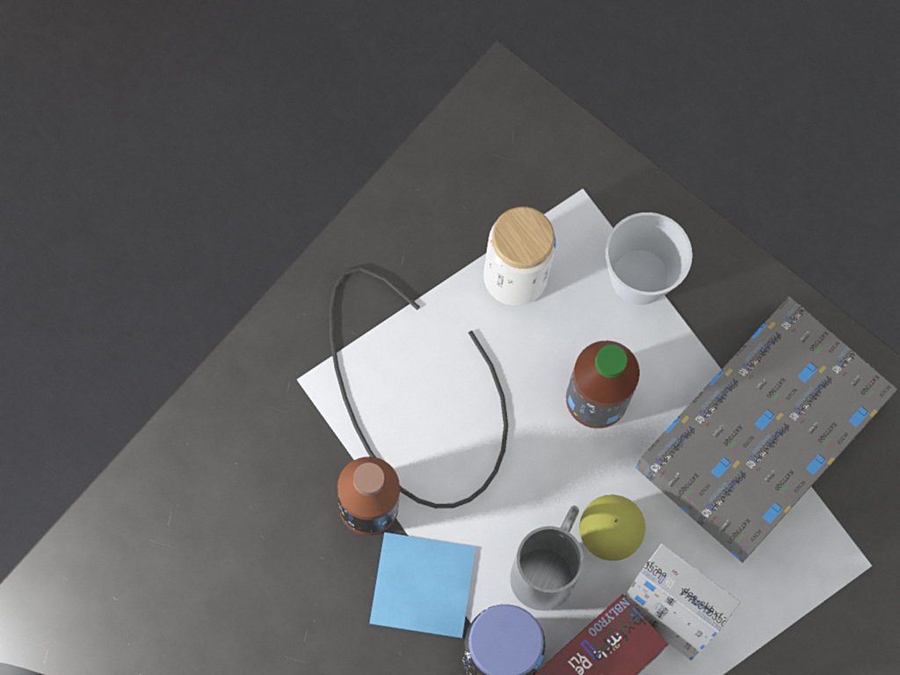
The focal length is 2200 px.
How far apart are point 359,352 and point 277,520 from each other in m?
0.198

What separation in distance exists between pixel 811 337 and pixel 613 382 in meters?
0.239

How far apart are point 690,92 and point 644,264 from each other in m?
1.143

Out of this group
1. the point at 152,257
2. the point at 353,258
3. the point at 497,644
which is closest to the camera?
the point at 497,644

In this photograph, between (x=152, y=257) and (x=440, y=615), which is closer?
(x=440, y=615)

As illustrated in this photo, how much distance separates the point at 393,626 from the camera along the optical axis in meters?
2.228

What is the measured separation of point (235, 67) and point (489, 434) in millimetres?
1299

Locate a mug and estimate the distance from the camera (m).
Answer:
(547, 565), 2.250 m

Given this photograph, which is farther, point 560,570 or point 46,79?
point 46,79

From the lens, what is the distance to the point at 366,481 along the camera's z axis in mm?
2139

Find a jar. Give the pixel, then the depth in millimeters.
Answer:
(504, 642), 2126 millimeters

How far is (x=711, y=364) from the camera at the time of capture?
2.321 m

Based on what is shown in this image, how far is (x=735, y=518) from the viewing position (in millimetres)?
2226

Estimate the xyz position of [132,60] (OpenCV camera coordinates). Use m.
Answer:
(-0.493, -0.430, 3.419)

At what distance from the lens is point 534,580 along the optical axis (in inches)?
88.41

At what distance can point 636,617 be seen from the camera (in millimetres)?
2168

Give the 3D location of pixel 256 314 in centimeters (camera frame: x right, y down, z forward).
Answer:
(-20.4, -2.5, 232.2)

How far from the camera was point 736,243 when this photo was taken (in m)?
2.363

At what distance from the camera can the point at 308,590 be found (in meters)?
2.241
